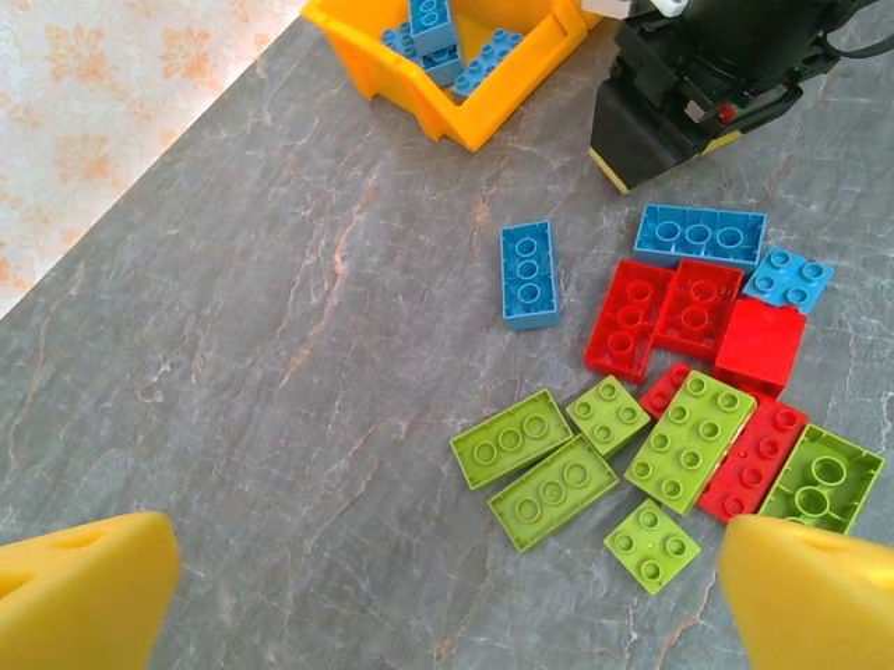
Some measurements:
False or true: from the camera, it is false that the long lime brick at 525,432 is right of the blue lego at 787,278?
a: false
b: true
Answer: b
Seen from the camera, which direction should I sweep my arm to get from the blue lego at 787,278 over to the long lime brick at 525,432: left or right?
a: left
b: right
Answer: a
